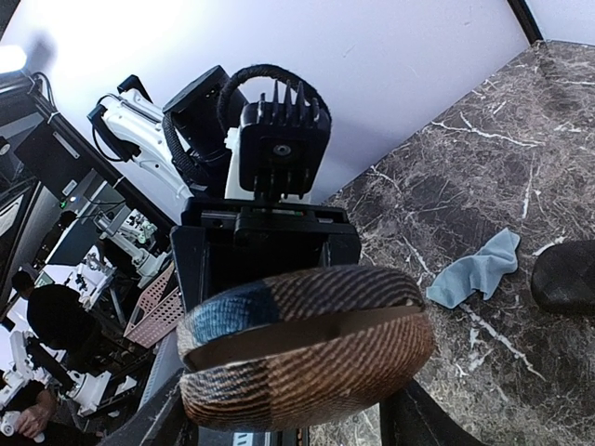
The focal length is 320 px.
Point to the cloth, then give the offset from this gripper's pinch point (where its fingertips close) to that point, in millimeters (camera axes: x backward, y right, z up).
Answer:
(474, 269), offset (-190, 188, 5)

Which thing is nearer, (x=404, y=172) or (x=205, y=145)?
(x=205, y=145)

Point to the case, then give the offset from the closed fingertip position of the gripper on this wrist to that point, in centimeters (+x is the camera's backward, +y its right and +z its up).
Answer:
(307, 353), offset (3.7, 0.3, 2.8)

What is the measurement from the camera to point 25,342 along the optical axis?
73.2 centimetres

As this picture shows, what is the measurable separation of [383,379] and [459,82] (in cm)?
73.2

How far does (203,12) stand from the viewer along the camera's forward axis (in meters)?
0.54

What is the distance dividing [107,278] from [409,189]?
11.371 feet

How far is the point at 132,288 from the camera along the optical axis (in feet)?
10.63

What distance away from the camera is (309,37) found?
0.57 metres

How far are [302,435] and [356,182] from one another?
1.593ft

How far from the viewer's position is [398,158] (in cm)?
59.0

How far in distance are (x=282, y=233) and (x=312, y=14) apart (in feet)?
1.86

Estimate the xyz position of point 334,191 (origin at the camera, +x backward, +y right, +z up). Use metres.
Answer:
(-0.728, 0.105, 0.073)

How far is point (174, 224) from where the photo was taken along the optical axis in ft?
2.61

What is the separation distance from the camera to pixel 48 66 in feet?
1.86

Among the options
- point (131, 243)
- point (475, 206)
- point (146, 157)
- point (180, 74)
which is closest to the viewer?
point (475, 206)

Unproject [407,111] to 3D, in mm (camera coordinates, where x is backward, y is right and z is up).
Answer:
(-633, 259, 243)

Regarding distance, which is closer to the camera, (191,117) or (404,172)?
(191,117)

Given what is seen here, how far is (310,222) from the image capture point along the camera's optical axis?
17.9 cm
